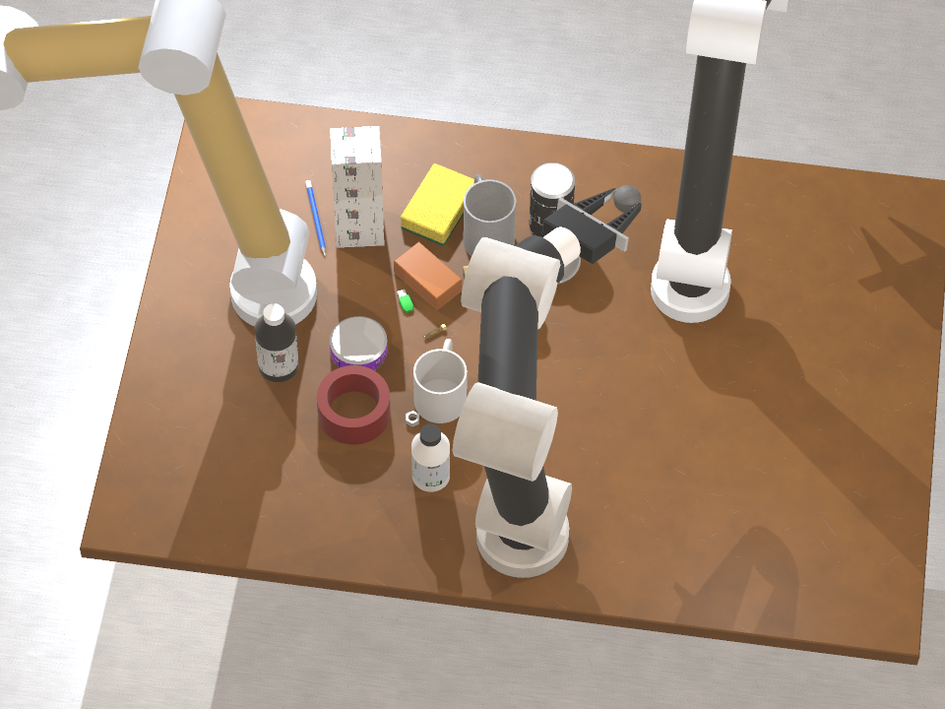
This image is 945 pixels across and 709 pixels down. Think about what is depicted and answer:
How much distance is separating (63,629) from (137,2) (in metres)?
1.32

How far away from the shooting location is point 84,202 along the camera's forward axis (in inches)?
210.22

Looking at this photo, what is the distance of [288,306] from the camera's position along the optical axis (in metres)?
4.43

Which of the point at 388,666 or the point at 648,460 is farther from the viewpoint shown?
the point at 388,666

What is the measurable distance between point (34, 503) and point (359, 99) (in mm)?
1003

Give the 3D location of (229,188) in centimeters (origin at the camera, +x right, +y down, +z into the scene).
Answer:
(-34.2, -23.3, 419.7)

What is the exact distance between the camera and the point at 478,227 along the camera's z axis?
4.45 meters

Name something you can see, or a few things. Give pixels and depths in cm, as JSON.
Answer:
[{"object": "pen", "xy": [316, 216], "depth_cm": 455.0}]

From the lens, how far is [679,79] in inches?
216.41

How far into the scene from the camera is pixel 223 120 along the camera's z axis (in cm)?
408.2

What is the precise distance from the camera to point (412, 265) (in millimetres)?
4470

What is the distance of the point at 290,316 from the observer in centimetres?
442.4

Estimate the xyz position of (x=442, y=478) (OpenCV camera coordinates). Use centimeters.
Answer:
(-4.3, 17.7, 427.6)

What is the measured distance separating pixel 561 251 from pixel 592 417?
1.158ft

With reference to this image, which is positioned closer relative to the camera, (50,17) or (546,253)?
(546,253)

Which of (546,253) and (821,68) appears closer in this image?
(546,253)

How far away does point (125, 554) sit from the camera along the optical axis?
167.05 inches

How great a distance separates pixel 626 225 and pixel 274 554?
26.92 inches
